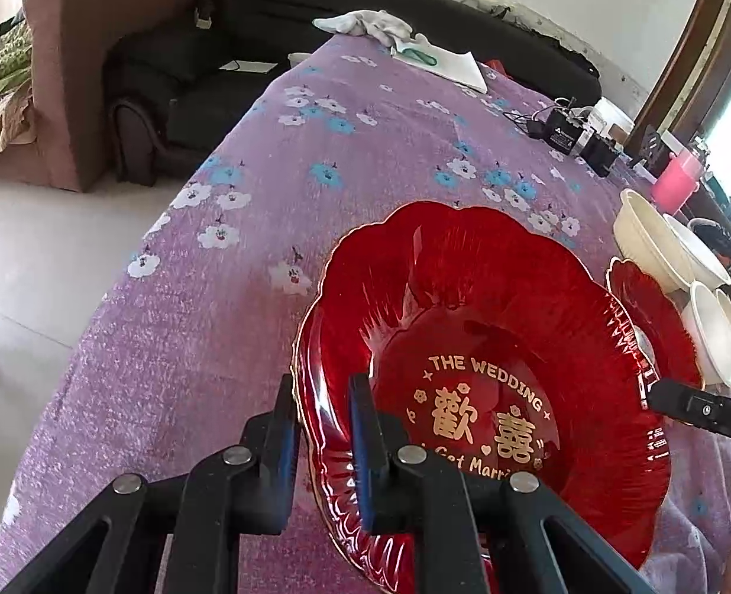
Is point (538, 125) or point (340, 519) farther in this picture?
point (538, 125)

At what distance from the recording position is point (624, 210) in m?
0.33

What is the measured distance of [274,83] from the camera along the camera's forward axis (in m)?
0.31

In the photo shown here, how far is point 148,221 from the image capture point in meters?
1.08

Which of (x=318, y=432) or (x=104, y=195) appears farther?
(x=104, y=195)

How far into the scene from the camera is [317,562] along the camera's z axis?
0.10 metres

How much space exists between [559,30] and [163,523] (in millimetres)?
2079

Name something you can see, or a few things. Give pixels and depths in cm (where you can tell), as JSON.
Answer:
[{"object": "folded white cloth", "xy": [412, 45], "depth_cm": 50.5}, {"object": "red wedding plate", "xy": [495, 364], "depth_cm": 18.7}, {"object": "purple floral tablecloth", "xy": [317, 175], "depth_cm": 22.6}, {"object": "pink cup", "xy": [678, 181]}]

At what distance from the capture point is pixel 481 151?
34.7 centimetres

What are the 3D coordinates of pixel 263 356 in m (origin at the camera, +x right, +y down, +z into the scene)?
(-0.042, 0.025, 0.144)

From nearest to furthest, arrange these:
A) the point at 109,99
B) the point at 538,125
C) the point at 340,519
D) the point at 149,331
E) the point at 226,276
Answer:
the point at 340,519
the point at 149,331
the point at 226,276
the point at 538,125
the point at 109,99

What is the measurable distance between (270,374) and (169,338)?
45 millimetres

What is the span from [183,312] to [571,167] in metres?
0.53

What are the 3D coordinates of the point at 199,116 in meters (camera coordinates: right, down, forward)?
(-0.507, -0.567, 0.951)

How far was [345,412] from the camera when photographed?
4.17 inches

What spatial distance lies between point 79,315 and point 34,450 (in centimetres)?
102.0

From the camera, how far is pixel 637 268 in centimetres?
28.1

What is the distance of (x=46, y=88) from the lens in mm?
652
